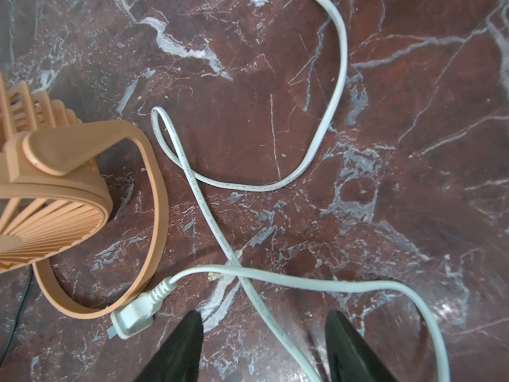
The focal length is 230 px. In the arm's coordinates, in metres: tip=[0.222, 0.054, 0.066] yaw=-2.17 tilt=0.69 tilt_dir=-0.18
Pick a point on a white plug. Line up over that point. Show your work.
White plug: pixel (130, 317)
Spot straight below the gripper: (292, 289)
Gap right in the picture ~ -0.105 m
Gap up in the picture ~ -0.021 m
Picture right, in the arm's axes = (cos(yaw), sin(yaw)) = (cos(-2.17), sin(-2.17)) = (-0.564, -0.826)
Picture up, in the arm's axes = (-sin(yaw), cos(yaw)) = (0.826, -0.564)
Move = gap right * picture right + gap up * picture up = -0.105 * (-0.564, -0.826) + (-0.021) * (0.826, -0.564) = (0.042, 0.099) m
Target = tip + move = (0.222, 0.054) + (0.042, 0.099) = (0.264, 0.153) m
Length of the move = sqrt(0.042**2 + 0.099**2) = 0.108 m
Lined up before moving (within 0.02 m)? 0.108 >= 0.02, so no
